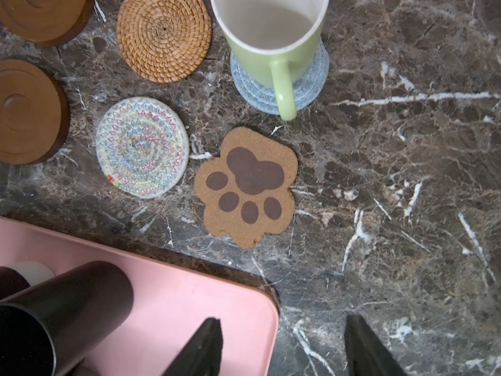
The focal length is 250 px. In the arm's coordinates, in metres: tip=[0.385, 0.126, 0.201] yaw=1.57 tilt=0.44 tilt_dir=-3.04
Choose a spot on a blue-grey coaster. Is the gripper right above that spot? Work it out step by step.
Blue-grey coaster: at (256, 94)
Where the gripper would land: (288, 231)
Offset right in the image ≈ -0.035 m
Offset up in the image ≈ 0.145 m
Image right, in the arm's axes = (cos(yaw), sin(yaw)) = (cos(1.57), sin(1.57)) = (0.001, 1.000)
Image up, in the arm's axes = (-sin(yaw), cos(yaw)) = (-1.000, 0.001)
Move = offset right × image right + offset up × image up = -0.035 × (0.001, 1.000) + 0.145 × (-1.000, 0.001) = (-0.145, -0.035) m
Target = tip + move = (0.385, 0.126) + (-0.145, -0.035) = (0.240, 0.091) m
Distance to move = √((-0.145)² + (-0.035)²) = 0.149 m
Lined up (within 0.02 m)? 0.149 ≥ 0.02, so no
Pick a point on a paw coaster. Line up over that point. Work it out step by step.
Paw coaster: at (244, 181)
Where the gripper would land: (288, 231)
Offset right in the image ≈ -0.050 m
Offset up in the image ≈ 0.054 m
Image right, in the arm's axes = (cos(yaw), sin(yaw)) = (cos(1.57), sin(1.57)) = (0.001, 1.000)
Image up, in the arm's axes = (-sin(yaw), cos(yaw)) = (-1.000, 0.001)
Move = offset right × image right + offset up × image up = -0.050 × (0.001, 1.000) + 0.054 × (-1.000, 0.001) = (-0.054, -0.050) m
Target = tip + move = (0.385, 0.126) + (-0.054, -0.050) = (0.331, 0.076) m
Distance to move = √((-0.054)² + (-0.050)²) = 0.074 m
Already lined up (within 0.02 m)? 0.074 ≥ 0.02, so no
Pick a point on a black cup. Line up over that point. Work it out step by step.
Black cup: at (33, 333)
Where the gripper would land: (288, 231)
Offset right in the image ≈ -0.254 m
Offset up in the image ≈ -0.087 m
Image right, in the arm's axes = (cos(yaw), sin(yaw)) = (cos(1.57), sin(1.57)) = (0.001, 1.000)
Image up, in the arm's axes = (-sin(yaw), cos(yaw)) = (-1.000, 0.001)
Move = offset right × image right + offset up × image up = -0.254 × (0.001, 1.000) + (-0.087) × (-1.000, 0.001) = (0.087, -0.254) m
Target = tip + move = (0.385, 0.126) + (0.087, -0.254) = (0.472, -0.128) m
Distance to move = √(0.087² + (-0.254)²) = 0.268 m
Already lined up (within 0.02 m)? 0.268 ≥ 0.02, so no
